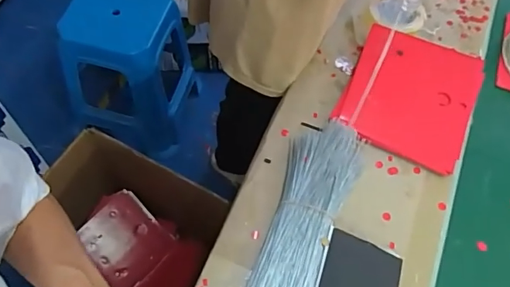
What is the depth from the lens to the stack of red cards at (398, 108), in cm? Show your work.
Opposite edges: (354, 69), (470, 120)
Physical size parallel to the image plane ~ 23.4 cm
Apparent size = sqrt((470 - 354)**2 + (120 - 69)**2) = 127 px
Focal length ~ 450 px
Distance from the camera = focal length * physical size / apparent size = 450 * 23.4 / 127 = 82.9 cm
